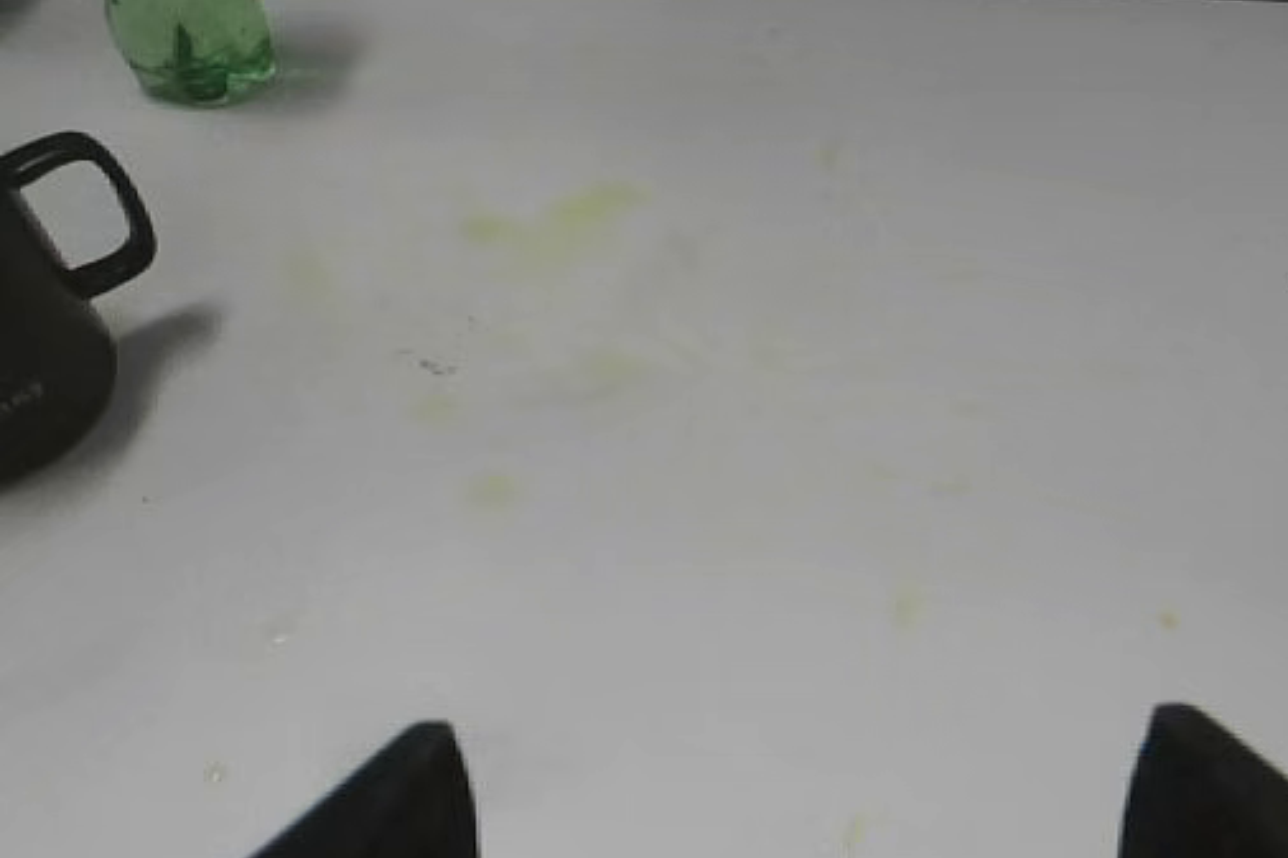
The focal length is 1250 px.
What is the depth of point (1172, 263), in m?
0.49
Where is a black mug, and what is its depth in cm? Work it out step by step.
Location: (52, 294)
Opposite edges: (78, 133), (78, 441)
Apparent size = 441 − 133 = 308 px
Physical size ≈ 9.6 cm
Depth = focal length × physical size ÷ apparent size = 1250 × 9.6 ÷ 308 = 39.0 cm
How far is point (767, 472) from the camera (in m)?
0.42
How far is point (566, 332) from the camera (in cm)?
45.4
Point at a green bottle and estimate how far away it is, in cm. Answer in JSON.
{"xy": [192, 39], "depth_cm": 51.5}
